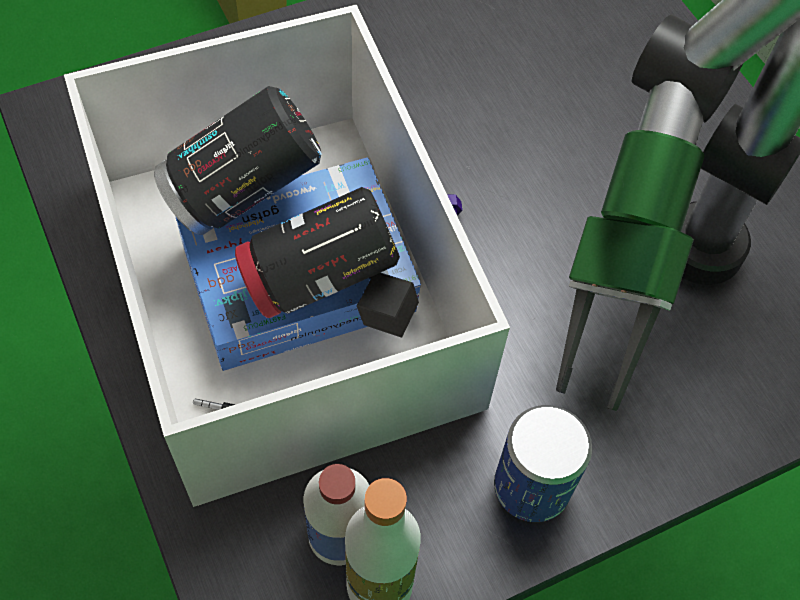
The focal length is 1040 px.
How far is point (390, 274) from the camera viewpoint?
40.74 inches

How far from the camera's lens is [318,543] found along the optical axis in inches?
36.02

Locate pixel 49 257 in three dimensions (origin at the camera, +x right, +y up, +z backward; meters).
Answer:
(-0.741, 0.090, -2.208)

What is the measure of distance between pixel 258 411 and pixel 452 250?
0.241 metres

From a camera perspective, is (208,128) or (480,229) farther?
(480,229)

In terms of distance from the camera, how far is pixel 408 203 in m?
1.074

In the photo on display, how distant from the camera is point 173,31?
8.342ft

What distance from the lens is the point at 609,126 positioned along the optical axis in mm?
1225

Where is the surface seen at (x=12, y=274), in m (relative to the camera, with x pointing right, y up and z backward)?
(-0.811, 0.053, -2.185)

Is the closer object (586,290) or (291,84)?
(586,290)

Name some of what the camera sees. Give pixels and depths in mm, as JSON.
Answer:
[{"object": "jar", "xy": [237, 161], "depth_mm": 962}]

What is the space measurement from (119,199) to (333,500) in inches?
18.84

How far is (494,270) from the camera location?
111.9 centimetres

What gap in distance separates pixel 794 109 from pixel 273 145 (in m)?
0.462

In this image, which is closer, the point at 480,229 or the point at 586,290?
the point at 586,290

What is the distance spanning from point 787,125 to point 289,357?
1.702ft

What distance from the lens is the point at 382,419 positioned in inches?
37.87

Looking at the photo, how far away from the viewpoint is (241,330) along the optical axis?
99.8 centimetres
